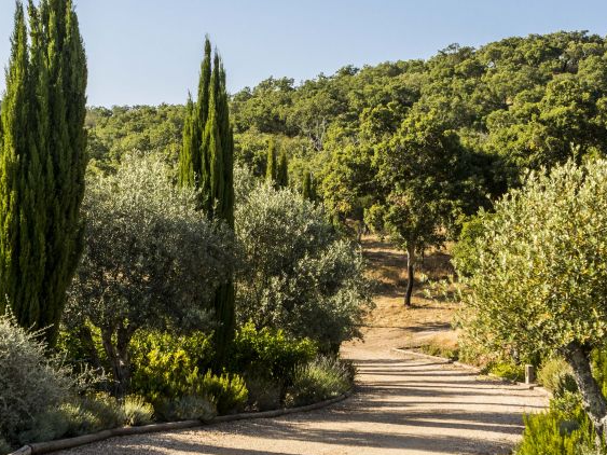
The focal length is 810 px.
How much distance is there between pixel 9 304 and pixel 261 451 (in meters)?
5.18

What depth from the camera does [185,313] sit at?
1598 cm

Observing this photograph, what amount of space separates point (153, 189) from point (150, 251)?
222cm

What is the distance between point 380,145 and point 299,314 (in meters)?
28.8

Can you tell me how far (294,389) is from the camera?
2019 cm

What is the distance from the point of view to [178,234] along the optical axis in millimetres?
16094

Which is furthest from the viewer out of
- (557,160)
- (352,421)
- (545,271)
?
(557,160)

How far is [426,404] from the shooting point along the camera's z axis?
20.9 meters

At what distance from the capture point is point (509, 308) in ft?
36.7

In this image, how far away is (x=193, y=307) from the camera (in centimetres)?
1628

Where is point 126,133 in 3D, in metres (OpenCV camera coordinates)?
(-16.24, -8.61, 73.68)

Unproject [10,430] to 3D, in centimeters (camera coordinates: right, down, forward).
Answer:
(-414, 287, 1120)

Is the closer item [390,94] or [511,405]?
[511,405]

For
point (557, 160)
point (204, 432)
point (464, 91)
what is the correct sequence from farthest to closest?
point (464, 91) → point (557, 160) → point (204, 432)

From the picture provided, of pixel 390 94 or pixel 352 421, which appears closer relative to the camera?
pixel 352 421

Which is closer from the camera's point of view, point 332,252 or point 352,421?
point 352,421

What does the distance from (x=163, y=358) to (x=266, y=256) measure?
7.20 meters

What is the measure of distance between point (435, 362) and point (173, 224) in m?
22.2

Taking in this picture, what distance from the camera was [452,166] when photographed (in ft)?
163

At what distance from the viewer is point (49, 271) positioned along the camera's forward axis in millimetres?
14601

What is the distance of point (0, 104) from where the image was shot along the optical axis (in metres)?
15.2

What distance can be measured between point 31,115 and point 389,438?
9.00 meters

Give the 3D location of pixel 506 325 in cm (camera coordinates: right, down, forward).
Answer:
(276, 134, 1125)
